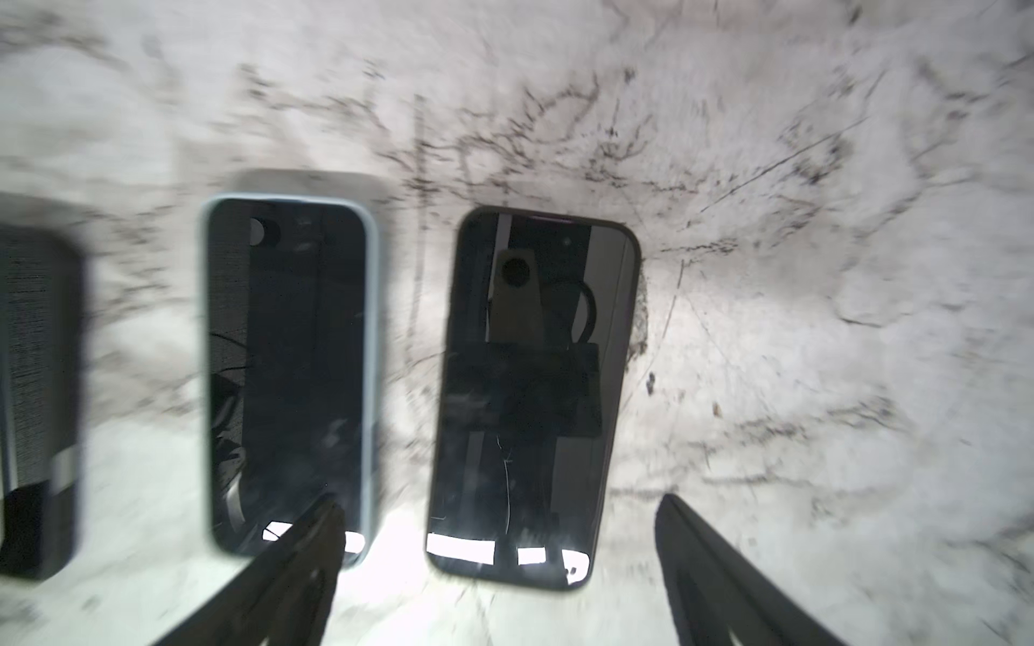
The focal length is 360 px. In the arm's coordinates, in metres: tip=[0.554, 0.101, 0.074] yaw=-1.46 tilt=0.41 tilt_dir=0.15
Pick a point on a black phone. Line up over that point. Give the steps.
Black phone: at (532, 392)
Spot straight below the gripper: (500, 427)
Gap right in the picture: about 0.014 m
Gap up in the picture: about 0.015 m
Picture right, in the arm's axes = (cos(yaw), sin(yaw)) = (cos(-1.46), sin(-1.46)) = (0.111, -0.994)
Picture up, in the arm's axes = (-sin(yaw), cos(yaw)) = (0.994, 0.111)
Move = gap right * picture right + gap up * picture up = 0.014 * (0.111, -0.994) + 0.015 * (0.994, 0.111) = (0.016, -0.012) m
New position = tip + move = (0.554, 0.101) + (0.016, -0.012) = (0.570, 0.089) m
Length of the move = sqrt(0.016^2 + (-0.012)^2) = 0.02000 m
Already lined up (within 0.02 m)? 0.02000 >= 0.02, so no
